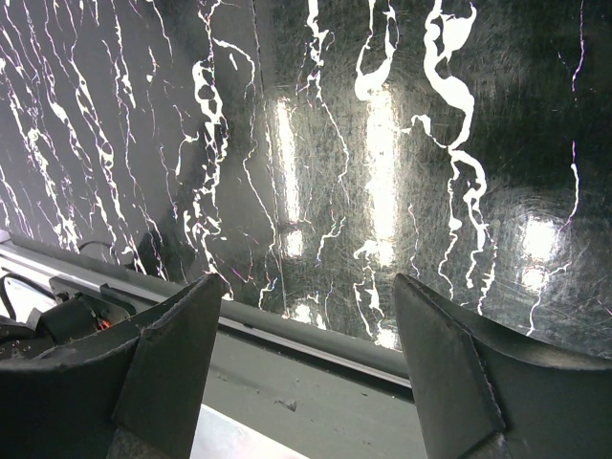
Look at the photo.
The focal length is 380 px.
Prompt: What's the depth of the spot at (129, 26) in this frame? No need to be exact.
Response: 289 millimetres

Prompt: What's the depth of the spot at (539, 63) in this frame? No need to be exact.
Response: 165 millimetres

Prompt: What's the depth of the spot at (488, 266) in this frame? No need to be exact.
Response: 211 millimetres

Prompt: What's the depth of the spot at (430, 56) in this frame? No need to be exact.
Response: 187 millimetres

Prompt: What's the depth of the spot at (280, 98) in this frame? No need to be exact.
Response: 242 millimetres

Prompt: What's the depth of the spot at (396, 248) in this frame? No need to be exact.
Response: 237 millimetres

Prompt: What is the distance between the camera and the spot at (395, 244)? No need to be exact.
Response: 237 millimetres

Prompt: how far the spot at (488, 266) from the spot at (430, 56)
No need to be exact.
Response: 117 millimetres

